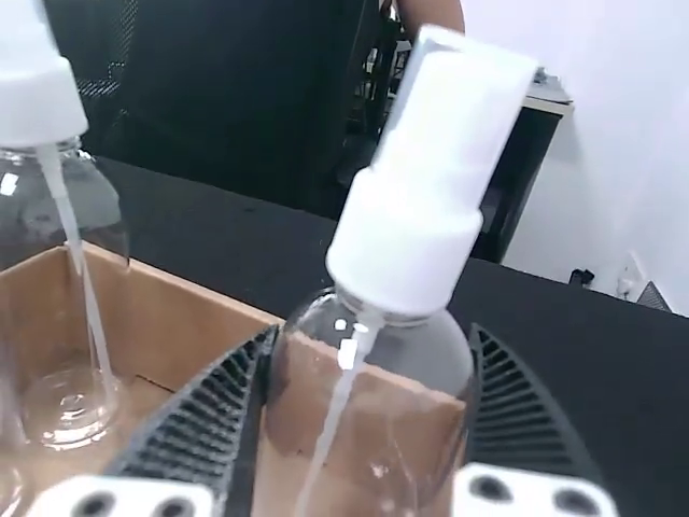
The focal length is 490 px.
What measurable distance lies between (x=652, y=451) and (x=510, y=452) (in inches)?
6.66

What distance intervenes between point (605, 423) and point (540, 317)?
7.2 centimetres

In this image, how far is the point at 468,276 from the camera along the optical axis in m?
0.30

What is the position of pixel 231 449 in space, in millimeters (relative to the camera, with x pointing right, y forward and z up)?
(-19, 90, -36)

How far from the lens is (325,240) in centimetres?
30.7

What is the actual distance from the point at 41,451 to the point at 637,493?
22.0cm

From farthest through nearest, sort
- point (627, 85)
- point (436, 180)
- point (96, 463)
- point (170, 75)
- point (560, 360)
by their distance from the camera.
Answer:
point (627, 85) → point (170, 75) → point (560, 360) → point (96, 463) → point (436, 180)

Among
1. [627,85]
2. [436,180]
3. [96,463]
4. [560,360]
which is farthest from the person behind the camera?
[627,85]

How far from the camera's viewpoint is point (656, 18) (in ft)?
3.65

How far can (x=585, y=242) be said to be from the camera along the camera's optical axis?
139.4cm

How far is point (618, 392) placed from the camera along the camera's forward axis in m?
0.24

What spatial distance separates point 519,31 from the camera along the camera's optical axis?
53.47 inches

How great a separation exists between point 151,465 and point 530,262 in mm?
1602

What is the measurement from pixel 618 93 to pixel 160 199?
1.28m

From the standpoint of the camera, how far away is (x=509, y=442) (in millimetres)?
90

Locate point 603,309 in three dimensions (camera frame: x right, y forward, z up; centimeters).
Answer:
(16.0, 29.5, -3.3)

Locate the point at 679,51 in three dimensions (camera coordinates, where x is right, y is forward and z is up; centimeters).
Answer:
(76.7, 109.1, 45.5)

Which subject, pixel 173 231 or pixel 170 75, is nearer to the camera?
pixel 173 231

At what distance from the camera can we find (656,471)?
0.662 feet

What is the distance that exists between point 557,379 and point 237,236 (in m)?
0.19

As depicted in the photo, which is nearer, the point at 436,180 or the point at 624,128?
the point at 436,180

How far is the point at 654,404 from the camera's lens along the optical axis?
0.24 metres
